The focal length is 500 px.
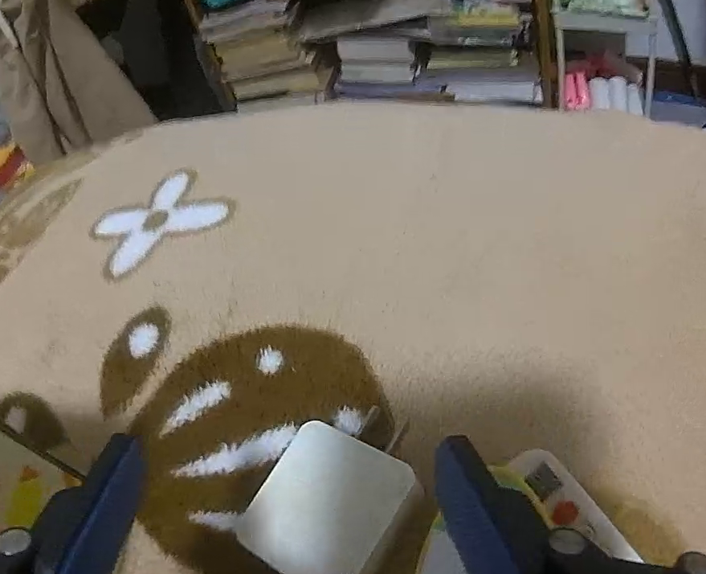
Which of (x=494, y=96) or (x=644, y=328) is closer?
(x=644, y=328)

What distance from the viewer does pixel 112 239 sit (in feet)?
0.987

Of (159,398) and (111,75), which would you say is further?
(111,75)

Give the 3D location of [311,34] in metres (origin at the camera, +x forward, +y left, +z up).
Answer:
(0.882, 0.069, 0.494)

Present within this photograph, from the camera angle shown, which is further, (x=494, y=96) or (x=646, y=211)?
(x=494, y=96)

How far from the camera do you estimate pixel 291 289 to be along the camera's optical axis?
23.5 cm

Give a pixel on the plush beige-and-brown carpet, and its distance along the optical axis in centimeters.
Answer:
[492, 262], 22.2 centimeters

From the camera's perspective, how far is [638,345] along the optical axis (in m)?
0.179

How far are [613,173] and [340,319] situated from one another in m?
0.174

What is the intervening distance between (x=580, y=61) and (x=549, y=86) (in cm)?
12.7

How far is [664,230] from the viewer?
213mm

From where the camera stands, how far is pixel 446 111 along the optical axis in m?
0.317

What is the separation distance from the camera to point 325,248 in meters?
0.250

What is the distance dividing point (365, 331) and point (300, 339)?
28mm

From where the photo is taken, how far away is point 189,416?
0.198 meters

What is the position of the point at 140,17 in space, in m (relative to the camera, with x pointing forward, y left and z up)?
(0.924, 0.454, 0.619)

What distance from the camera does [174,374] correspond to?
214mm

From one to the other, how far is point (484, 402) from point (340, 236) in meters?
0.115
